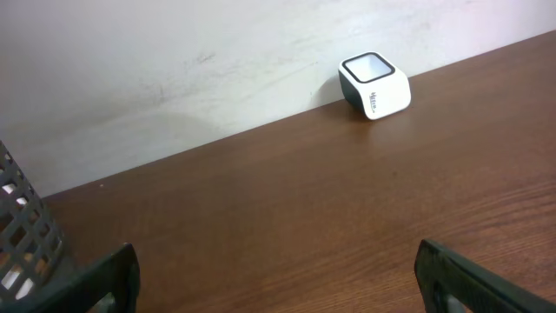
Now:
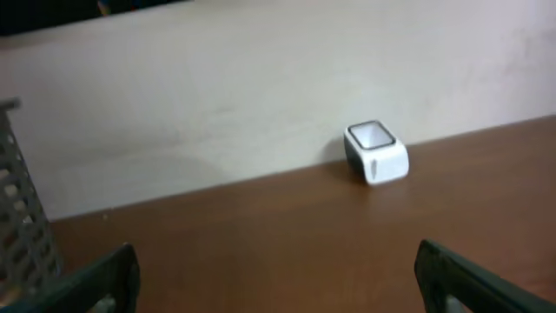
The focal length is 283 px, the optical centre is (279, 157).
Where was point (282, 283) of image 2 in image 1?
[285, 226]
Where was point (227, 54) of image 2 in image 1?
out of view
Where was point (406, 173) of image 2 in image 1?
[408, 104]
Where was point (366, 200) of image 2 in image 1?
[366, 137]
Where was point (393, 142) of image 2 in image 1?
[392, 71]
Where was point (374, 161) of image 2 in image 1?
[373, 94]
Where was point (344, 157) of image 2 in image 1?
[341, 96]
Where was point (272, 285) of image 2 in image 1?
[274, 230]
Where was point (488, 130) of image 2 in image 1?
[496, 51]
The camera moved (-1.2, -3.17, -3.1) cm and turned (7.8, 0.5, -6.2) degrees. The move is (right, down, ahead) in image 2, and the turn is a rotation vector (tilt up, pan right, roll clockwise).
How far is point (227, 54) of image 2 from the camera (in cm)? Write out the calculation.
In image 1: out of view, so can't triangulate
Depth ≈ 56.5 cm
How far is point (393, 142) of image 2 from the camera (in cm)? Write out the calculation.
In image 1: (392, 71)
Lens distortion: small
With the camera's turn undone = (392, 71) rotated by (-7.8, -0.5, 6.2) degrees = (392, 124)
Disparity in y = 124 - 142 = -18 px
Pixels from centre = 124 - 157 = -33 px
Depth = (focal length × move down - pixels from centre × move ahead) / disparity = (283 × (-3.17) - (-33) × (-3.1)) / (-18) = (-897.11 - 102.3) / (-18) = -999.41 / (-18) = 55.5 cm
